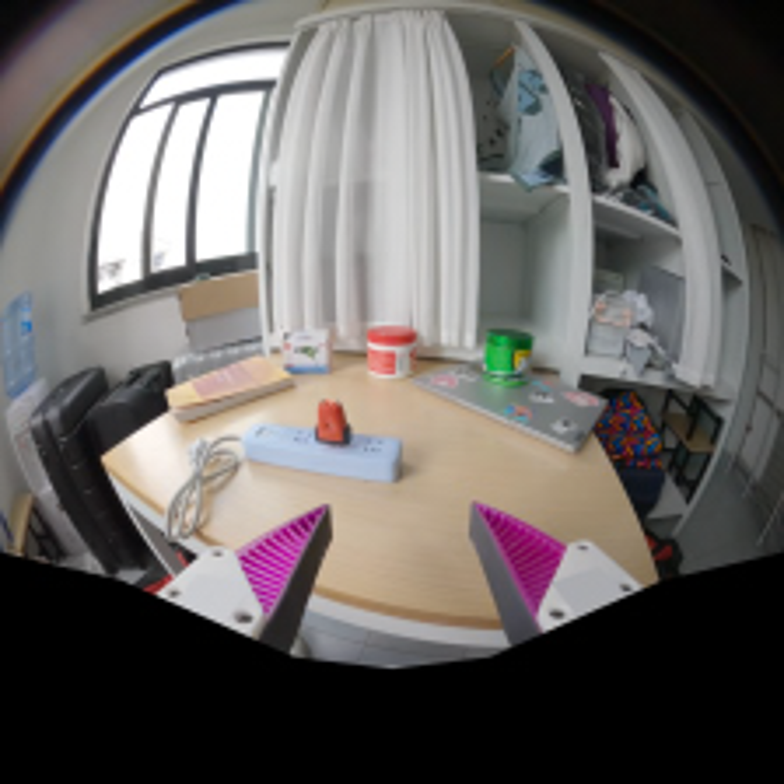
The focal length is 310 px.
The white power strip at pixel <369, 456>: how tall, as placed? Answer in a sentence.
Its top is 3.3 cm up.
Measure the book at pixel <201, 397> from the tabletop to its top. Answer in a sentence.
It stands 3.0 cm high.
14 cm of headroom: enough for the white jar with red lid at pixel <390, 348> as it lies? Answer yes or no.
yes
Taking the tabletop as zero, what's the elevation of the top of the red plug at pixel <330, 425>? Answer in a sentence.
Its top is 8.2 cm up.
